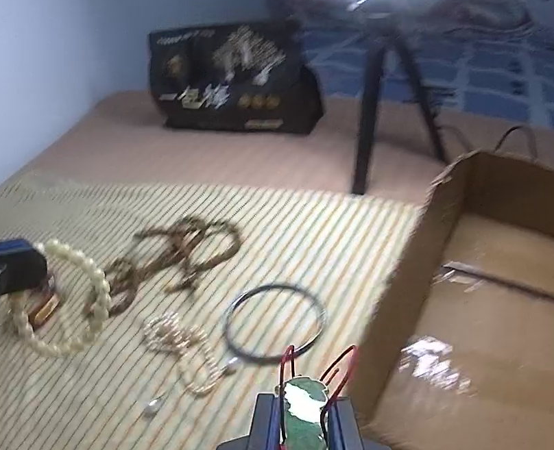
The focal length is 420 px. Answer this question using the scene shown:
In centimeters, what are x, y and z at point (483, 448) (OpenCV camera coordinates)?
(11.2, 11.7, 18.3)

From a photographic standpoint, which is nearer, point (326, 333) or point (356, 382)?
point (356, 382)

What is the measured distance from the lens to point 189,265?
0.340 metres

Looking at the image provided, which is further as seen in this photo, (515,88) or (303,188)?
(515,88)

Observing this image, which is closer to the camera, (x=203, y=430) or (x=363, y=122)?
(x=203, y=430)

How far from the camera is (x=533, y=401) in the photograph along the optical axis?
20.0cm

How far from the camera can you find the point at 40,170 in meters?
0.575

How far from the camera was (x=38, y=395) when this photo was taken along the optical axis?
26.0 centimetres

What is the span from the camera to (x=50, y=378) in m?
0.271

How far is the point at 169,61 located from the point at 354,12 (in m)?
0.286

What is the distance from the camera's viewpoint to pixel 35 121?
2.072 ft

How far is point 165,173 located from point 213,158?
6.0 cm

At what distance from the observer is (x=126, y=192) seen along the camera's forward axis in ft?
1.510

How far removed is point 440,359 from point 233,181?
0.956ft

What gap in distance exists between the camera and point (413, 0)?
0.984 metres

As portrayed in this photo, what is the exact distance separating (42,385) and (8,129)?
1.647 ft

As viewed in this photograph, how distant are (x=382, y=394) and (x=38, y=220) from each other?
0.437 m

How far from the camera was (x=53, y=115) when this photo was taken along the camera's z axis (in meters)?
0.661

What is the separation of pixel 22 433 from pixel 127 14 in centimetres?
78.2

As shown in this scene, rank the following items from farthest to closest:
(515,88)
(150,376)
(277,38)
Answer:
(515,88), (277,38), (150,376)

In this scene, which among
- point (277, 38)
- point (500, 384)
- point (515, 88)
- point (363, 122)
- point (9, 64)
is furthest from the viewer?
point (515, 88)

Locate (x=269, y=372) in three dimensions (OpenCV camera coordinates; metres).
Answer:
(-0.005, 0.093, 0.254)

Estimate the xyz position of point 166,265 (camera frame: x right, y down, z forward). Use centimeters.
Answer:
(-9.5, 3.3, 35.3)
